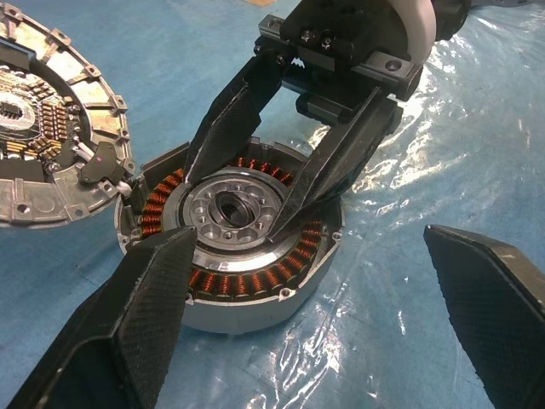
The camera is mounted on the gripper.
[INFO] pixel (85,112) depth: 5.4 inches.
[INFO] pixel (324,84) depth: 5.7 inches.
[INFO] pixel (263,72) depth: 6.0 inches.
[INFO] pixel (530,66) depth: 15.5 inches.
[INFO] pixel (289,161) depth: 6.5 inches.
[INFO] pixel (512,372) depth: 2.6 inches.
